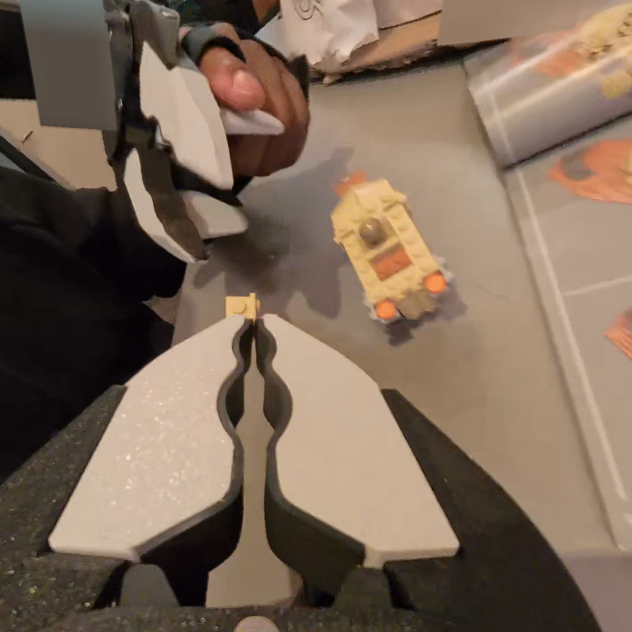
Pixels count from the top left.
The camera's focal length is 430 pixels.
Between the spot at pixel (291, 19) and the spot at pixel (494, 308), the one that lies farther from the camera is the spot at pixel (291, 19).
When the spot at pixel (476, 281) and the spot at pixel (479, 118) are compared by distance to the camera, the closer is the spot at pixel (476, 281).
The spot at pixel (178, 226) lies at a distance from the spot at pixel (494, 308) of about 5.9 inches.
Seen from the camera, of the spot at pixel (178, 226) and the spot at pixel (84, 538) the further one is the spot at pixel (178, 226).
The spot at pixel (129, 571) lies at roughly 2.1 inches from the camera.
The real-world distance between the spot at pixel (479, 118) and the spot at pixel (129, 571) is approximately 12.4 inches.
